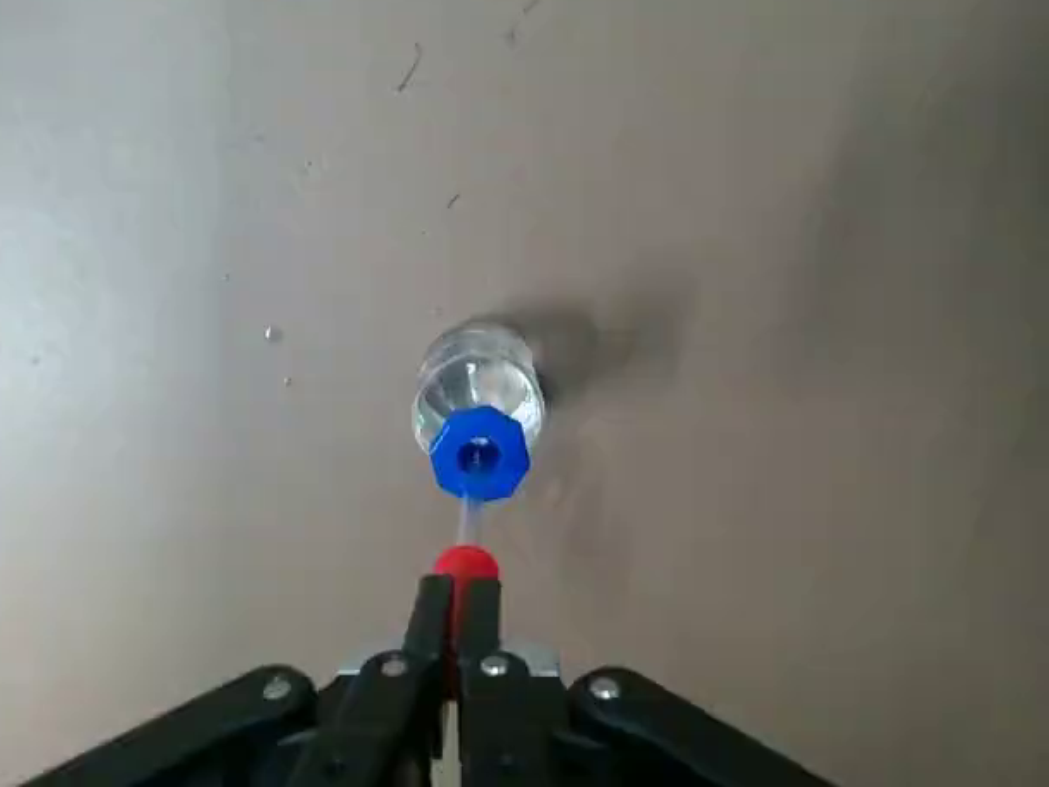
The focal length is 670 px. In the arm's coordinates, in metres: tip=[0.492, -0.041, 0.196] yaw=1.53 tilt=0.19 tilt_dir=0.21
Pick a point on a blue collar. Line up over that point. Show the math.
Blue collar: pixel (476, 453)
Going straight down, the gripper lands at: (465, 456)
Error right in the picture ≈ 0.004 m
Error up in the picture ≈ -0.002 m
Picture right, in the arm's axes = (cos(yaw), sin(yaw)) = (cos(1.53), sin(1.53)) = (0.041, 0.999)
Picture up, in the arm's axes = (-sin(yaw), cos(yaw)) = (-0.999, 0.041)
Move = error right × picture right + error up × picture up = 0.004 × (0.041, 0.999) + (-0.002) × (-0.999, 0.041) = (0.002, 0.004) m
Target = tip + move = (0.492, -0.041) + (0.002, 0.004) = (0.494, -0.037) m
Length of the move = √(0.002² + 0.004²) = 0.004 m
Lined up to begin with (within 0.02 m)? 0.004 < 0.02, so yes
